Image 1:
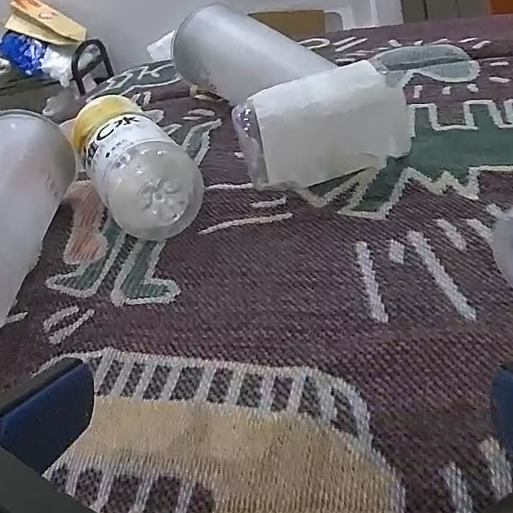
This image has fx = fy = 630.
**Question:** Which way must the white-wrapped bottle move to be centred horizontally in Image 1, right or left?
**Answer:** right

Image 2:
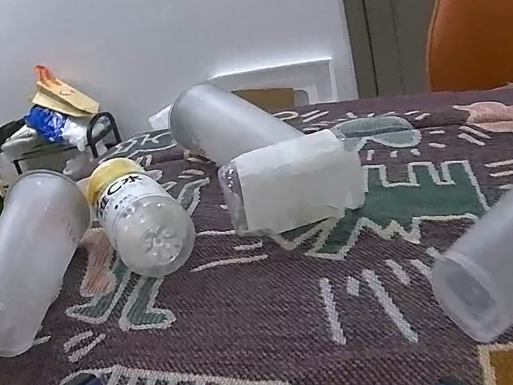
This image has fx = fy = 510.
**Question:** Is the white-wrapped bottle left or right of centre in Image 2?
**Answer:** left

